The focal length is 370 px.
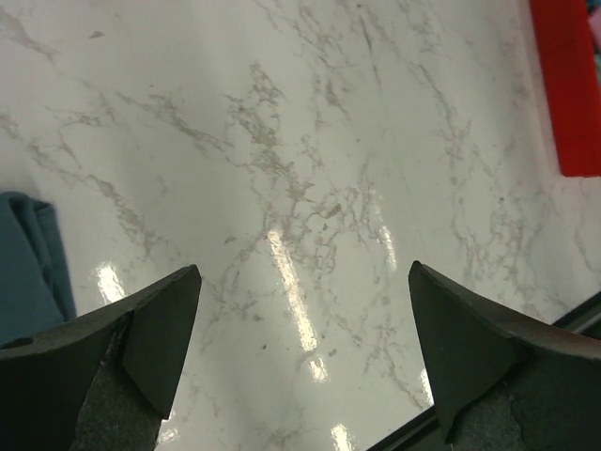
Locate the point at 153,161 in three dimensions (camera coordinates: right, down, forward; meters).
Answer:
(-0.149, -0.064, 0.359)

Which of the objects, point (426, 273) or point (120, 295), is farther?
point (120, 295)

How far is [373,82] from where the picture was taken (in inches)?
18.01

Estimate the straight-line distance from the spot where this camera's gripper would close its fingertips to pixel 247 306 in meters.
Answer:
0.26

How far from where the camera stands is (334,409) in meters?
0.44

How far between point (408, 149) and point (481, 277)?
0.22 meters

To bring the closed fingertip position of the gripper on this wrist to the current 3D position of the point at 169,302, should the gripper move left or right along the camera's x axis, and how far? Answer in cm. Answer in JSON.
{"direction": "left", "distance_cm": 4.1}

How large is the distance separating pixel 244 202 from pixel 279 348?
16.7 cm

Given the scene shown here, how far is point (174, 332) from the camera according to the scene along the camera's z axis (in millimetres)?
119

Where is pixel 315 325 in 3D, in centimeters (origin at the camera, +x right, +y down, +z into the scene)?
(1.2, 11.5, 43.0)

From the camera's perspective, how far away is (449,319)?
106 millimetres

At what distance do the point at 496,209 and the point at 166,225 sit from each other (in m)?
0.46

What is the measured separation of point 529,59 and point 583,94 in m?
0.10

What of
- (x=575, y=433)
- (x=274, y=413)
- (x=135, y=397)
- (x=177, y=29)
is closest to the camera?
(x=575, y=433)

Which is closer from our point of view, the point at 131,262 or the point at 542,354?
the point at 542,354

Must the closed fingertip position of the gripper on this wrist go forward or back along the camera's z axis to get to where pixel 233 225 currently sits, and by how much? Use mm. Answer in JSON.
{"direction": "forward", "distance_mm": 241}

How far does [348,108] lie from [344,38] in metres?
0.08

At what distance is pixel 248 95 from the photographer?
39.5 centimetres

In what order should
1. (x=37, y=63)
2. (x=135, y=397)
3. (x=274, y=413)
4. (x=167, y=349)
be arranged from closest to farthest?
1. (x=135, y=397)
2. (x=167, y=349)
3. (x=37, y=63)
4. (x=274, y=413)

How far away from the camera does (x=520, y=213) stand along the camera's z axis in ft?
1.86

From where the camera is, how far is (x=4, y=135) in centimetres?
31.2

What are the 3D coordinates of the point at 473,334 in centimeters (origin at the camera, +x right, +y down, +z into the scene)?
(4.2, 2.7, 9.1)

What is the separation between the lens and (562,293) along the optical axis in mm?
609

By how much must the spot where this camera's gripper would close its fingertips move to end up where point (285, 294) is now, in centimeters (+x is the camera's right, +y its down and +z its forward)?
(-2.1, 5.7, 26.5)

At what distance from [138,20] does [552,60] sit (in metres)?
0.58

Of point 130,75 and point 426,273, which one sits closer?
point 426,273

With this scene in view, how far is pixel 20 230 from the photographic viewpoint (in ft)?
0.92
